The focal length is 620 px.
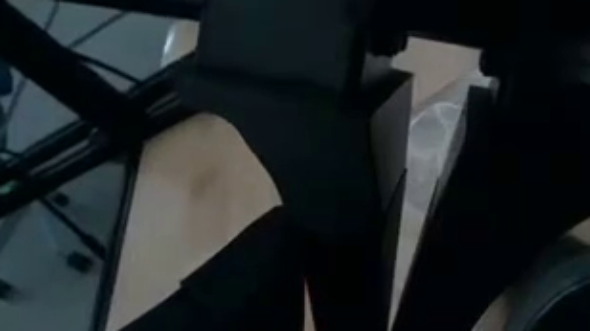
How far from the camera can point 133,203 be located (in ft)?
1.932

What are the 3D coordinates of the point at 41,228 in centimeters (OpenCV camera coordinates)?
(-83.0, 20.5, 212.6)

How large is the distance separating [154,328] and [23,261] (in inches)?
86.67

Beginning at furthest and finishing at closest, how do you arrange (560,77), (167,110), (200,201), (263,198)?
(167,110) > (200,201) > (263,198) > (560,77)

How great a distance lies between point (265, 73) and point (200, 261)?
16.36 inches

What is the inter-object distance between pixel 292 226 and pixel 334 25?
3.3 cm

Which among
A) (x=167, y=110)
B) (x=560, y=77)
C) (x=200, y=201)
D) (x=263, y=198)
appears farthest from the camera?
(x=167, y=110)

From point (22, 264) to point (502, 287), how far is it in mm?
2194

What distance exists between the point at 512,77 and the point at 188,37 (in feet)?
2.106

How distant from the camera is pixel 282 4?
81 millimetres

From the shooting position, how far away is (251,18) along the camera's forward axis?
0.271ft

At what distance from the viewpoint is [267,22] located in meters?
0.082

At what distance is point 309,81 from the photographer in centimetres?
8.4

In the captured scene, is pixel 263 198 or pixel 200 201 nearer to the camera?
pixel 263 198

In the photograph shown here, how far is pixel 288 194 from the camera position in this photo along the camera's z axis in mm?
99

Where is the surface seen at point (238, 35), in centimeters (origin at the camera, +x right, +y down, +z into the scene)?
(-0.7, -1.8, 8.4)

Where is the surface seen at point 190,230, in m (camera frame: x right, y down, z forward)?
(-0.083, 0.052, 0.516)

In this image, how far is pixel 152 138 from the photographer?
0.636 m

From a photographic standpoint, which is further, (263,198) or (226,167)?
(226,167)

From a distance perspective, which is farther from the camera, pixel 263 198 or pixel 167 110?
pixel 167 110

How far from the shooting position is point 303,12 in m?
0.080

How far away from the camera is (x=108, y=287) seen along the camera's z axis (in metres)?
0.538
